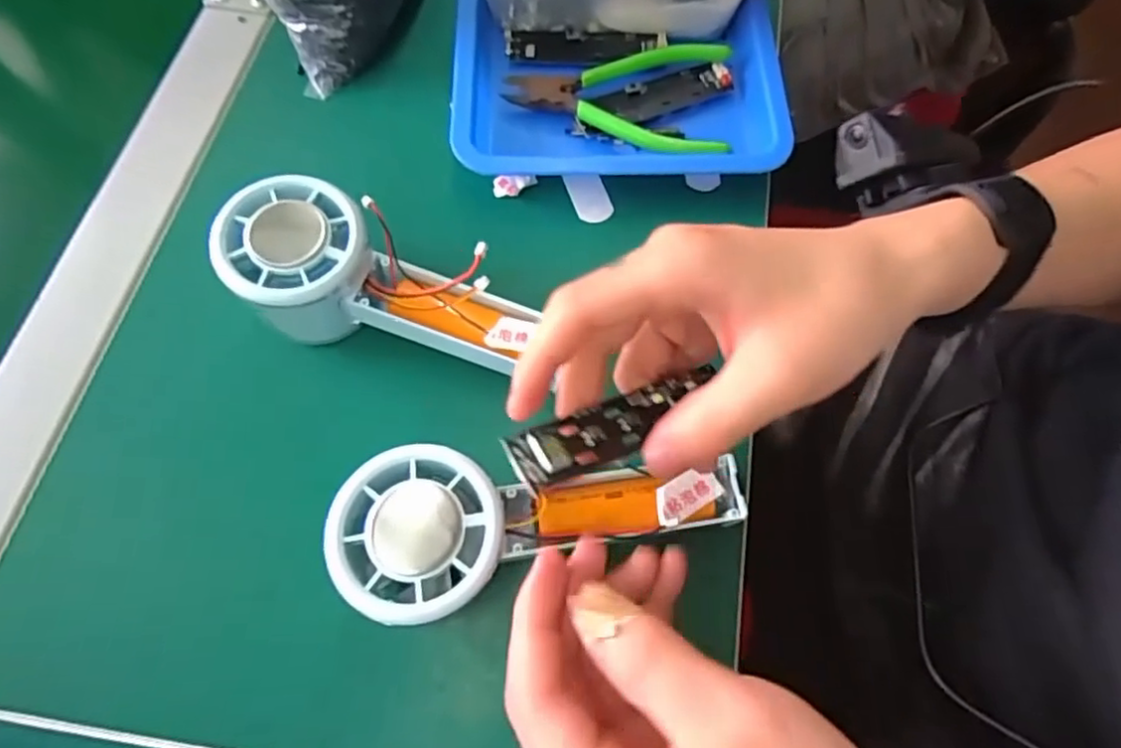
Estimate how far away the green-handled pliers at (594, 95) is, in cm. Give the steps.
Opposite edges: (505, 85), (733, 85)
Actual size parallel to the image plane: about 12.3 cm
Size in the image = 733 - 505 = 228 px
Focal length: about 670 px
Distance = focal length * actual size / size in the image = 670 * 12.3 / 228 = 36.1 cm
